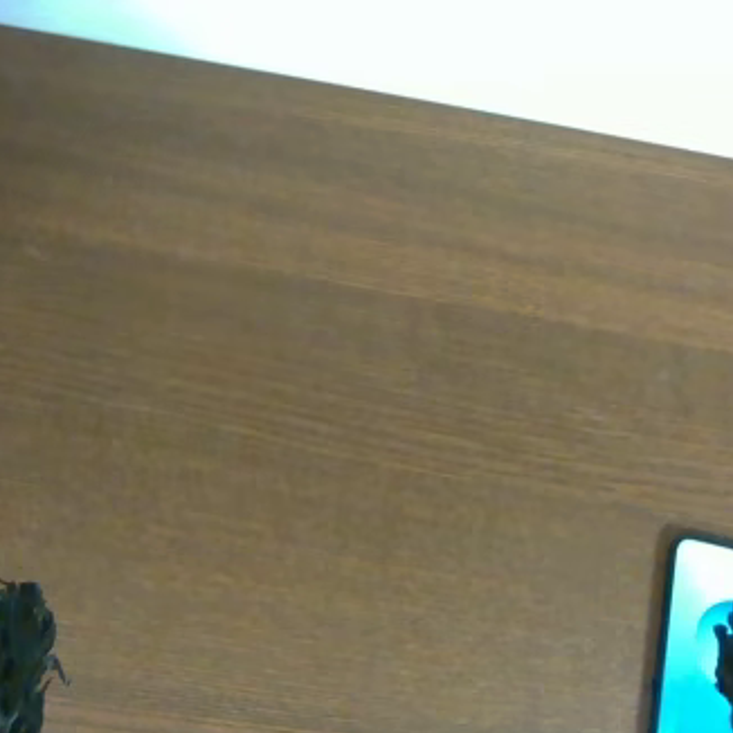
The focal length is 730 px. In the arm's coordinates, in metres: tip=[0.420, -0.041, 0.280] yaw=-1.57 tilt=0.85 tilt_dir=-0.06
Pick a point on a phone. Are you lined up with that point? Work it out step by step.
Phone: pixel (722, 572)
Where the gripper would land if lowered vertically: (355, 671)
Error right in the picture ≈ 0.193 m
Error up in the picture ≈ 0.049 m
Picture right, in the arm's axes = (cos(yaw), sin(yaw)) = (cos(-1.57), sin(-1.57)) = (0.001, -1.000)
Picture up, in the arm's axes = (-sin(yaw), cos(yaw)) = (1.000, 0.001)
Move = error right × picture right + error up × picture up = 0.193 × (0.001, -1.000) + 0.049 × (1.000, 0.001) = (0.049, -0.193) m
New position = tip + move = (0.420, -0.041) + (0.049, -0.193) = (0.469, -0.234) m
Length of the move = √(0.049² + (-0.193)²) = 0.199 m
Lined up (within 0.02 m)? 0.199 ≥ 0.02, so no
